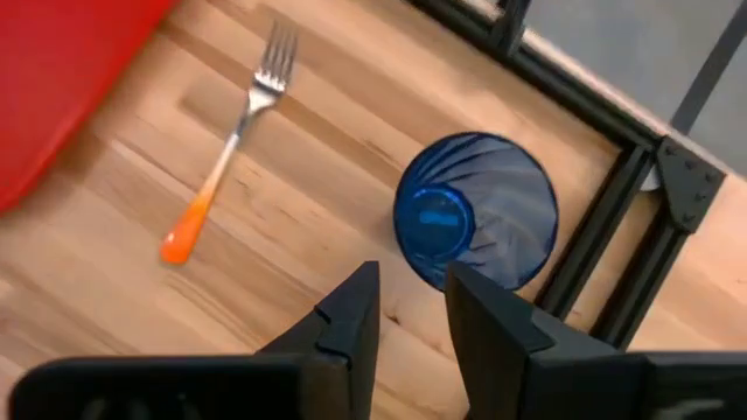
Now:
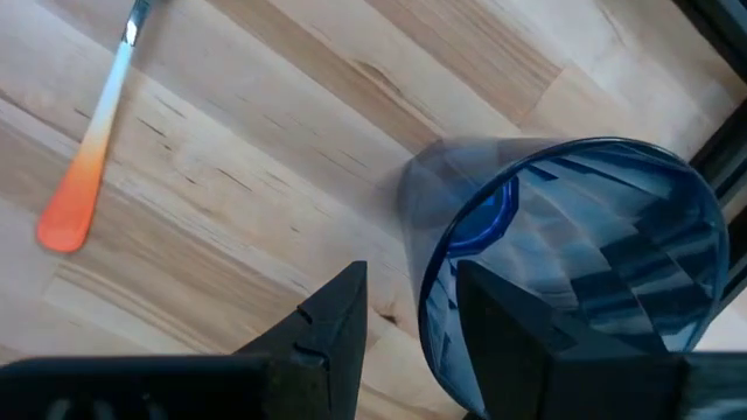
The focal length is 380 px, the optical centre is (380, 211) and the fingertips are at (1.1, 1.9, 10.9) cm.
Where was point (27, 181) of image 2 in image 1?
[159, 216]
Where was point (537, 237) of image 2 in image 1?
[491, 244]
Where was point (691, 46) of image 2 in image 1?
[574, 126]
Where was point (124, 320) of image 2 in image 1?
[203, 320]
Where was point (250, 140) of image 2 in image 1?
[300, 190]
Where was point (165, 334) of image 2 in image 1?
[230, 332]
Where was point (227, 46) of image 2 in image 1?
[290, 136]
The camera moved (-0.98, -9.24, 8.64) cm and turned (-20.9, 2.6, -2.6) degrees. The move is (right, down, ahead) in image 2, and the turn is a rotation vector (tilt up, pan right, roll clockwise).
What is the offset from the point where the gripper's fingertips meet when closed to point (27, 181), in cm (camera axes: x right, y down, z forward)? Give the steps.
Same point in image 1: (159, 216)
Lens distortion: small
Corrected for the turn = (159, 216) rotated by (20.9, -2.6, 2.6) degrees = (121, 58)
Disparity in y = 58 - 181 = -123 px
Pixels from centre = 58 - 211 = -153 px
Depth = (focal length * move down - pixels from centre * move ahead) / disparity = (380 * (-9.24) - (-153) * 8.64) / (-123) = (-3511.2 - (-1321.92)) / (-123) = -2189.28 / (-123) = 17.8 cm
Right of the camera: about -16.8 cm
Down from the camera: about -1.4 cm
Offset = (right, down, depth) - fingertips = (-16.8, -1.4, 17.8) - (1.1, 1.9, 10.9) = (-17.9, -3.3, 6.9) cm
Between the fingers? no
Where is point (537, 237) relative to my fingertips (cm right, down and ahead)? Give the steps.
Same point in image 1: (491, 244)
Lens distortion: small
Corrected for the turn = (491, 244) rotated by (20.9, -2.6, 2.6) degrees = (477, 108)
Disparity in y = 108 - 237 = -129 px
Pixels from centre = 108 - 211 = -103 px
Depth = (focal length * move down - pixels from centre * move ahead) / disparity = (380 * (-9.24) - (-103) * 8.64) / (-129) = (-3511.2 - (-889.92)) / (-129) = -2621.28 / (-129) = 20.3 cm
Right of the camera = (x - centre x) * depth / focal length = (537 - 380) * 20.3 / 380 = 8.4 cm
Down from the camera = (y - centre y) * depth / focal length = (237 - 211) * 20.3 / 380 = 1.4 cm
Offset = (right, down, depth) - fingertips = (8.4, 1.4, 20.3) - (1.1, 1.9, 10.9) = (7.3, -0.5, 9.4) cm
Between the fingers? no
